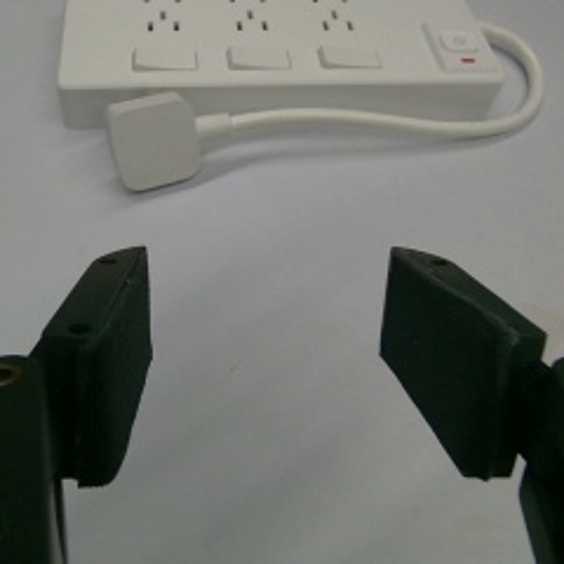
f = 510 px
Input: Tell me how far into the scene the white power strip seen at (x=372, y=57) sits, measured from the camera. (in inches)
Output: 10 inches
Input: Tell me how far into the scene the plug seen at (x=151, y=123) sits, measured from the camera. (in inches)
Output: 8 inches
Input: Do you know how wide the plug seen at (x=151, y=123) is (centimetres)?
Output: 4 centimetres
